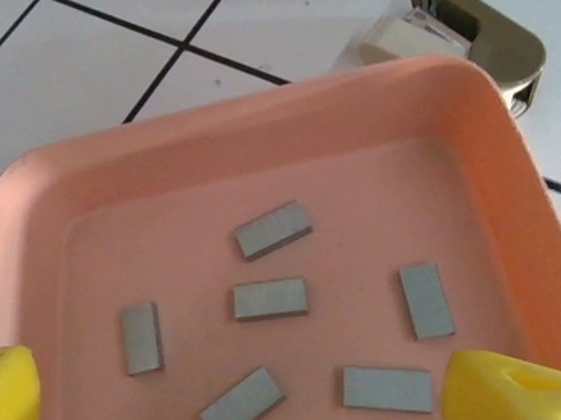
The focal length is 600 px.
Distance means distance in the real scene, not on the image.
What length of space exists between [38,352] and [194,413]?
61 millimetres

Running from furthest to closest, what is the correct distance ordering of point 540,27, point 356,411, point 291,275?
point 540,27 > point 291,275 > point 356,411

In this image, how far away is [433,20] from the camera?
23.6 cm

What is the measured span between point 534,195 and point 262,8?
0.521 ft

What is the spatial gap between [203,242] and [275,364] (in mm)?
55

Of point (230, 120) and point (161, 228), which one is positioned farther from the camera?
point (161, 228)

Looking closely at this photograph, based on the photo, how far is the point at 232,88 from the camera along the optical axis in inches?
10.40

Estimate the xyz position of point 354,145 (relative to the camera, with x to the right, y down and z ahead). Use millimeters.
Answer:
(29, -25, 238)

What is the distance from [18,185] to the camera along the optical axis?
0.702 feet

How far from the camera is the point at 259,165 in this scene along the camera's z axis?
239 millimetres

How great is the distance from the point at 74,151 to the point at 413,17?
14.3 centimetres

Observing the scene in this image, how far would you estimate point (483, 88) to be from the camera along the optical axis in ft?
0.643

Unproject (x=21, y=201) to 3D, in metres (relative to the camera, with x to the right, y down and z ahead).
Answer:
(-0.097, -0.003, 0.216)

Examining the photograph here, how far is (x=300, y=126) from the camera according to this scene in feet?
0.731

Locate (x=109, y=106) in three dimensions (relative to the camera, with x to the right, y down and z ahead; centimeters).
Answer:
(-8.0, -4.8, 27.2)

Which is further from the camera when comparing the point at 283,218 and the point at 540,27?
the point at 540,27

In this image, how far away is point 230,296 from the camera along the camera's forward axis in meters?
0.224

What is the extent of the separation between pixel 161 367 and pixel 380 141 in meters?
0.119

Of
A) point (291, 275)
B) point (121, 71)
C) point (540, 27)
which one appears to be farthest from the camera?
point (121, 71)

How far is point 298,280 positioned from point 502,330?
2.70 inches

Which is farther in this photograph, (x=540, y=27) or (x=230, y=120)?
(x=540, y=27)

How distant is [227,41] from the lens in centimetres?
27.6

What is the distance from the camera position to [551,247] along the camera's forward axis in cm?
17.7
